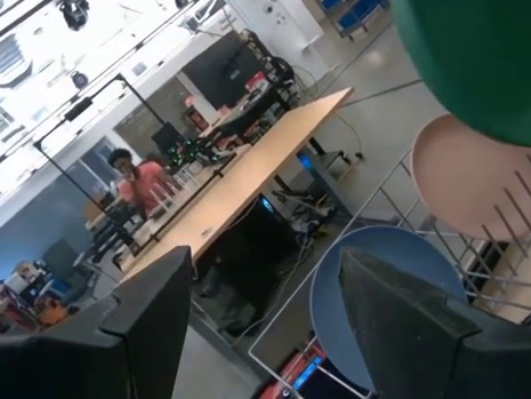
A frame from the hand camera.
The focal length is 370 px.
alignment move for the green plate at (x=499, y=40), in inches? -> right 8.0 inches and up 2.9 inches
Please estimate how far the green plate at (x=499, y=40) lies ahead of the gripper tips along its pointing axis. (in inches) -> 8.7 inches
